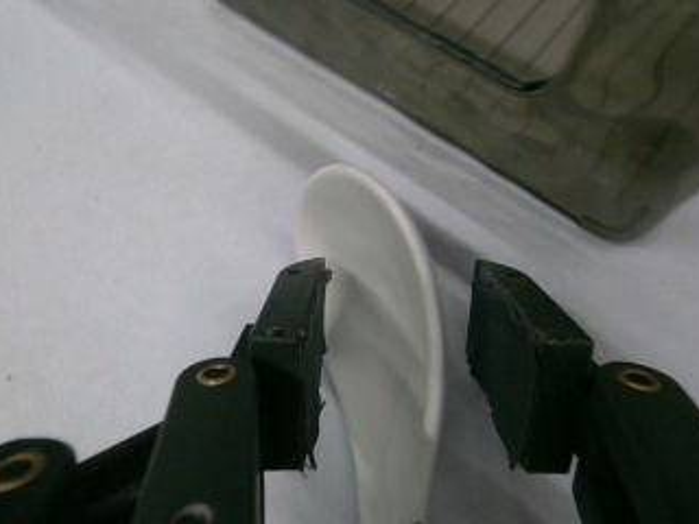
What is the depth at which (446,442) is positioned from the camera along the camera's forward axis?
103 mm

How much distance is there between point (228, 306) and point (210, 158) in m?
0.044

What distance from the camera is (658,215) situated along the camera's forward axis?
0.336 ft

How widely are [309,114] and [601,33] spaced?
79 millimetres

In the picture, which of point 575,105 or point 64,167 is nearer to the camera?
point 575,105

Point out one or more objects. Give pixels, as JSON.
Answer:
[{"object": "smooth white spoon", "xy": [387, 328]}]

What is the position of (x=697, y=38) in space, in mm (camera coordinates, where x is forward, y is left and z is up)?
(68, -51, 33)

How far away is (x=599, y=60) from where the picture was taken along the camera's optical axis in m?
0.080

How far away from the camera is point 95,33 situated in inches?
6.04

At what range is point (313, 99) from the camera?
13.8cm

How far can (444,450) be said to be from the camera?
102 mm

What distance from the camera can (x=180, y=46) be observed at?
149 mm

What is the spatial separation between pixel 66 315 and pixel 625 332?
0.134 metres

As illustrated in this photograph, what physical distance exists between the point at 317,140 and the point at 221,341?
0.197 ft

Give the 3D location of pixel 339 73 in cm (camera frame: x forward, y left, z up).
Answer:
(13.8, 0.3, 5.5)

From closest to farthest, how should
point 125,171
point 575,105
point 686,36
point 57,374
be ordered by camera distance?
point 686,36 < point 575,105 < point 57,374 < point 125,171

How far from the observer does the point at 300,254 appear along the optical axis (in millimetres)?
104

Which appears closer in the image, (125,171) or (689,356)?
(689,356)
